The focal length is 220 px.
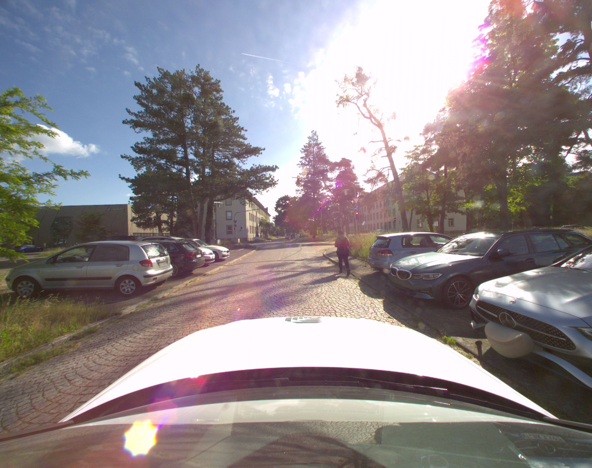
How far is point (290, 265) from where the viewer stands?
35.6 feet

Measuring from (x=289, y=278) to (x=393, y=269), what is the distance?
3732 millimetres

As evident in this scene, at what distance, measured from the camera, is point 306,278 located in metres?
7.57

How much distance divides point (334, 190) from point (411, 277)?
40319mm

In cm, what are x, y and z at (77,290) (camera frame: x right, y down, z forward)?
(-604, 154, 602)

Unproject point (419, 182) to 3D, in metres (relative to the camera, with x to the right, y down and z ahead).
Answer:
(17.82, -7.33, 32.94)

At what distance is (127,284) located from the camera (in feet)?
19.7

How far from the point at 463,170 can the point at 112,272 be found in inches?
536

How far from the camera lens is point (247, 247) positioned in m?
26.7

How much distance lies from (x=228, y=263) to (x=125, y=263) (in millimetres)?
7542

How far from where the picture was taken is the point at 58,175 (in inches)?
302

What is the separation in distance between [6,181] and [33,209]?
0.77 meters

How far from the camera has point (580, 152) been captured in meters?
6.84

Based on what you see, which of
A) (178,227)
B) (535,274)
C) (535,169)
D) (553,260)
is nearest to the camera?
(535,274)

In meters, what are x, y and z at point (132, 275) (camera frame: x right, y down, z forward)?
(-4.54, 1.13, 5.99)

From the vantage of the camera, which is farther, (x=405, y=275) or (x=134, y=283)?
(x=134, y=283)

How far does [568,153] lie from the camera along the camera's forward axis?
7231 mm

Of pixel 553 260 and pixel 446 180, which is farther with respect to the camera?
pixel 446 180

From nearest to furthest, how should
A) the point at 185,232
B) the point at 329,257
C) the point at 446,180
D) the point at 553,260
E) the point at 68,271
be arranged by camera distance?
the point at 553,260, the point at 68,271, the point at 329,257, the point at 446,180, the point at 185,232

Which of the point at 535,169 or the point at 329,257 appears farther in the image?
the point at 535,169

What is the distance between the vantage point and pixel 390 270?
5.54 metres

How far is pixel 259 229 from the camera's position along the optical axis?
251ft

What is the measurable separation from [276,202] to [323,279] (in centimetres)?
6088
